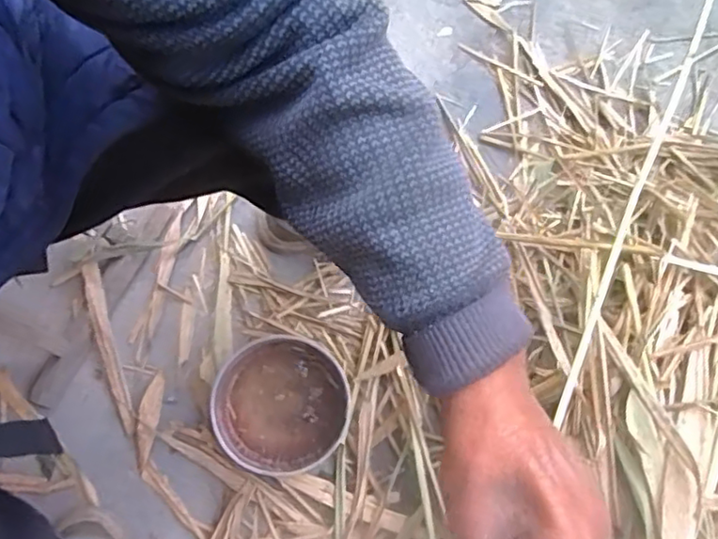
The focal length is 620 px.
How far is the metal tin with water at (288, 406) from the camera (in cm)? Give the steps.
Opposite edges: (279, 334), (279, 477)
Actual size ≈ 17.9 cm
Apparent size = 477 − 334 = 143 px
Distance = focal length × actual size ÷ apparent size = 620 × 17.9 ÷ 143 = 77.6 cm
